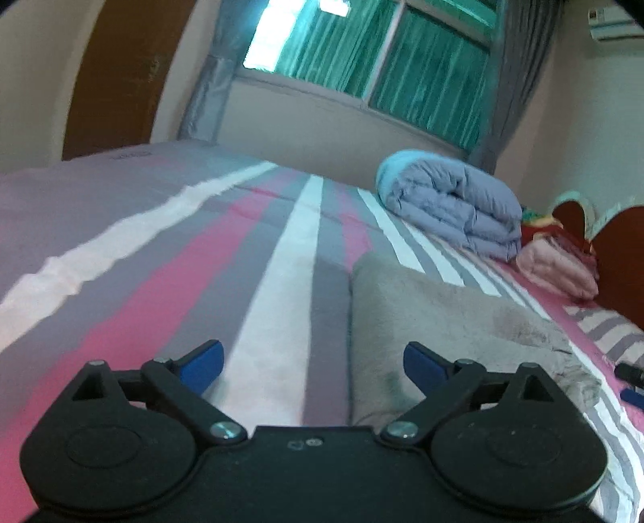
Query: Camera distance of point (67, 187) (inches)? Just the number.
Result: 13.3
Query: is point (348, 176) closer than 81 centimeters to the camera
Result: No.
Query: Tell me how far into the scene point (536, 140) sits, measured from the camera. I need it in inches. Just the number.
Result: 61.9
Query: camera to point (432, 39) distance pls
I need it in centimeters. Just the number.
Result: 140.8
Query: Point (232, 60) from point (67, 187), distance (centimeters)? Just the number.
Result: 142.0
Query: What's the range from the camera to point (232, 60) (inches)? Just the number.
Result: 51.0
